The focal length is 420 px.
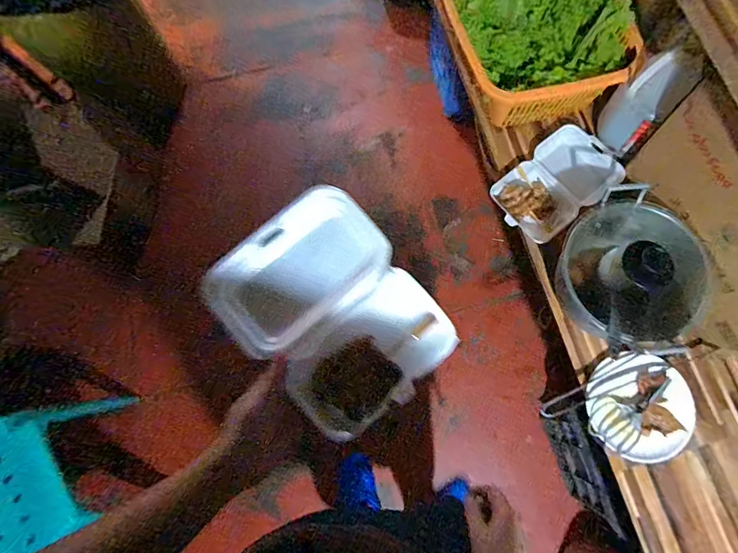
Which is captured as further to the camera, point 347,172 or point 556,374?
point 347,172

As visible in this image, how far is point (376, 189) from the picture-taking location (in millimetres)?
1606

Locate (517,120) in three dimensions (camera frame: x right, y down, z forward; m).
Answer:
(0.344, -0.359, 0.925)

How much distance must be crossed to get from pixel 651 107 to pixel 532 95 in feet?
0.752

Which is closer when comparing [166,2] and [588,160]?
[588,160]

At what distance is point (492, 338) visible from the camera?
4.486 ft

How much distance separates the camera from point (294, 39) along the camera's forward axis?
1992mm

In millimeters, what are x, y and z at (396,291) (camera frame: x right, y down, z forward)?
(31, 16, 440)

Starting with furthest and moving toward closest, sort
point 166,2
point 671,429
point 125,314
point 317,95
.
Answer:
point 166,2 → point 317,95 → point 125,314 → point 671,429

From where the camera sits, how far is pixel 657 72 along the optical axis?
28.16 inches

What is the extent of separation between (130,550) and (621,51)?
3.579 ft

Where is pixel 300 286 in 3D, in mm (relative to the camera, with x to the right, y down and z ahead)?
(-70, 10, 451)

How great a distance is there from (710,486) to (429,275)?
38.56 inches

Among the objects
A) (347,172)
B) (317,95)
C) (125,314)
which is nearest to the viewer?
(125,314)

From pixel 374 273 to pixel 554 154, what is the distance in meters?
0.683

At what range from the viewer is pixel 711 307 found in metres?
0.691

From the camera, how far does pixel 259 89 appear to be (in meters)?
1.796

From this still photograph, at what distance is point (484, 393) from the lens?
4.358 ft

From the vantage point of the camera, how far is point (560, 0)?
84.6 cm

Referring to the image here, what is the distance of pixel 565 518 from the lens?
1.209 meters

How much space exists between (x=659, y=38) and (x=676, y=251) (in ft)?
1.449

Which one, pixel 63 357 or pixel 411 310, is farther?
pixel 63 357

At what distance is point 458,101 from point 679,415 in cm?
127.8
